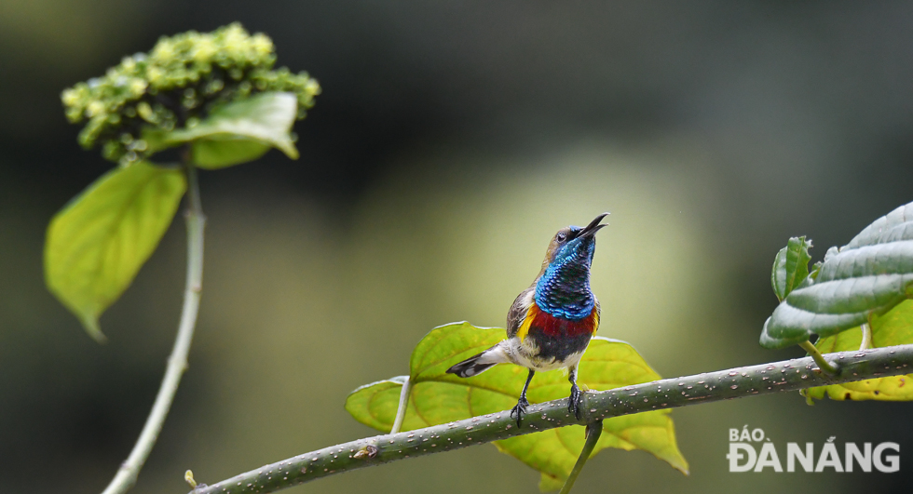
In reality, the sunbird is 32 millimetres wide.
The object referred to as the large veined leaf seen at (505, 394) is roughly 137 millimetres long.
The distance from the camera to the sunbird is 331 millimetres.
